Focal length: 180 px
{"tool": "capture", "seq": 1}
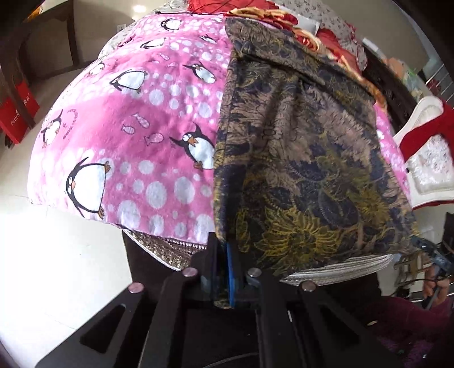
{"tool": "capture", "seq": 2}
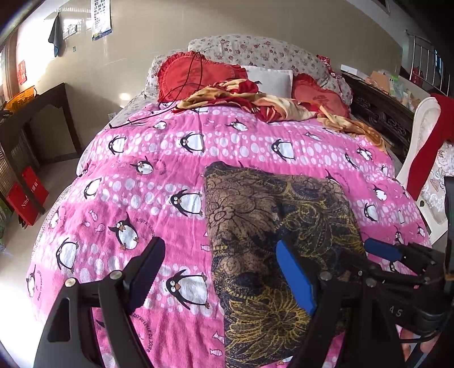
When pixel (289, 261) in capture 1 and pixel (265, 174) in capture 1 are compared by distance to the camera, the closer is pixel (289, 261) in capture 1.
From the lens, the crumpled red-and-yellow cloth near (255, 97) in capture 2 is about 17.6 inches away.
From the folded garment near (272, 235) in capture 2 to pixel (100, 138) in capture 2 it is 17.6 inches.
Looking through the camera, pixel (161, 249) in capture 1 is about 5.3 inches away.
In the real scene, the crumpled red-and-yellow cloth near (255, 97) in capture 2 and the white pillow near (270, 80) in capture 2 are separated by 16.1 inches, point to point.
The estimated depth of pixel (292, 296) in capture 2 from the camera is 5.5 inches.
